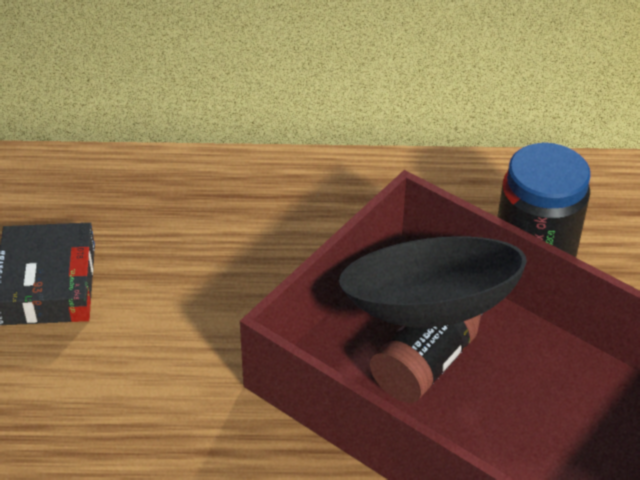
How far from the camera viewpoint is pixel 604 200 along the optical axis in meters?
1.085

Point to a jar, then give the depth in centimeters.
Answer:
(547, 194), 93.9 centimeters

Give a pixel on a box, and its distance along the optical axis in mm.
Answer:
(46, 273), 982 mm

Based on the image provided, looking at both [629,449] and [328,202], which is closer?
[629,449]

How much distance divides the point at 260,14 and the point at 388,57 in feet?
0.886

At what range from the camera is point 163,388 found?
3.085ft

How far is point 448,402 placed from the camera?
36.61 inches

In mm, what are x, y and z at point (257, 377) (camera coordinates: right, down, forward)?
(-45, 100, 920)

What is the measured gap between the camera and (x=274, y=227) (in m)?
1.059

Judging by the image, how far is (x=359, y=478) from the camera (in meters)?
0.887

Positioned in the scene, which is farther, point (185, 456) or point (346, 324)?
point (346, 324)

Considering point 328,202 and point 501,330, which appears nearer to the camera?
point 501,330

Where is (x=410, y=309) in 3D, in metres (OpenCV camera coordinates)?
(0.061, 0.047, 0.851)

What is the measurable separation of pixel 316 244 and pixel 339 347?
0.372 feet

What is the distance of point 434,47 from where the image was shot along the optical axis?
2328mm

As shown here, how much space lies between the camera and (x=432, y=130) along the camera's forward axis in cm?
216.5

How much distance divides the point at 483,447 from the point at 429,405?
0.052 metres

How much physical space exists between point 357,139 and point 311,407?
1.287m

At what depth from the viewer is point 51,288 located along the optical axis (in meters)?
0.971
